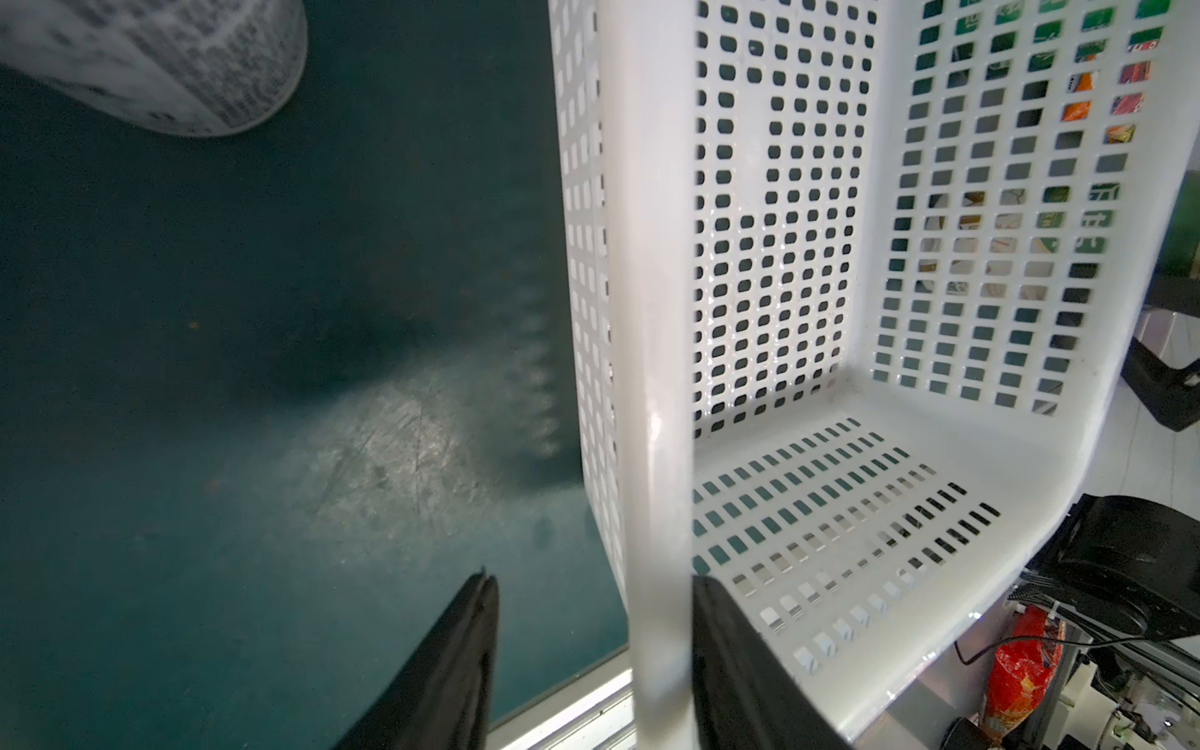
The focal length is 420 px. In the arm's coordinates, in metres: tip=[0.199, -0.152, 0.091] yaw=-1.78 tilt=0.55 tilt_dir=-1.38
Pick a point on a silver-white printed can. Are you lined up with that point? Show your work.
Silver-white printed can: at (148, 64)
Spot straight below the gripper: (595, 603)
Gap right in the image ≈ -0.063 m
Gap up in the image ≈ 0.101 m
Image right, in the arm's axes = (cos(yaw), sin(yaw)) = (cos(-1.78), sin(-1.78)) = (-0.208, -0.978)
Image up, in the arm's axes = (-sin(yaw), cos(yaw)) = (0.978, -0.208)
Move = gap right × image right + gap up × image up = -0.063 × (-0.208, -0.978) + 0.101 × (0.978, -0.208) = (0.112, 0.041) m
New position = tip + move = (0.199, -0.152) + (0.112, 0.041) = (0.311, -0.111) m
Distance to move = √(0.112² + 0.041²) = 0.119 m
Lined up (within 0.02 m)? 0.119 ≥ 0.02, so no
